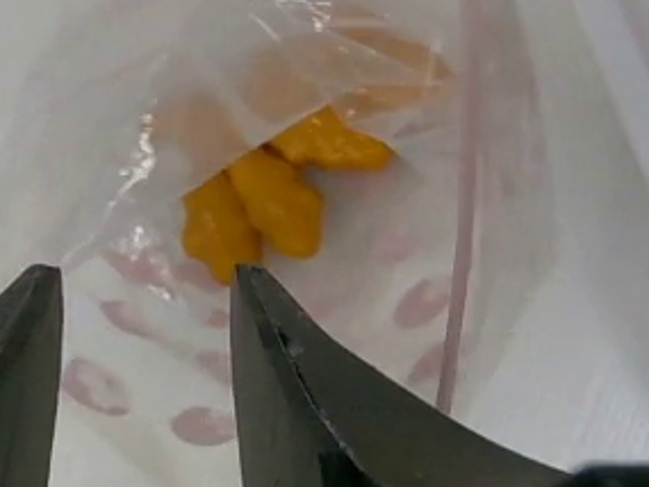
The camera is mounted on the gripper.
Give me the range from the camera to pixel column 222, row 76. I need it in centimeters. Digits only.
40.1
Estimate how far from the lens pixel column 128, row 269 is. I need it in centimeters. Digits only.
40.6
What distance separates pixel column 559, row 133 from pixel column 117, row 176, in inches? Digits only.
7.6
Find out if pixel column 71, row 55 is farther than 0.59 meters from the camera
no
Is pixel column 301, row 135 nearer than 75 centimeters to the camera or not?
yes
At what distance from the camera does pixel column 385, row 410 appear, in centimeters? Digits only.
9.0
